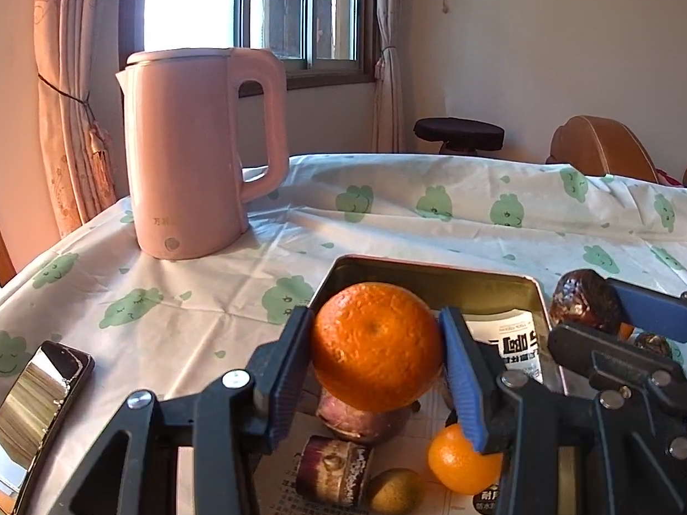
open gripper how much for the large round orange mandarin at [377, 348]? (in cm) Approximately 4.2 cm
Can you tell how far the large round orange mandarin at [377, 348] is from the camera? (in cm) Approximately 9.8 cm
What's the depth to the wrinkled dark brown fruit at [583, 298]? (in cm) Approximately 10.7 cm
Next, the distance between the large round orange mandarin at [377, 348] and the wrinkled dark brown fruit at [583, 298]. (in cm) Approximately 7.8 cm
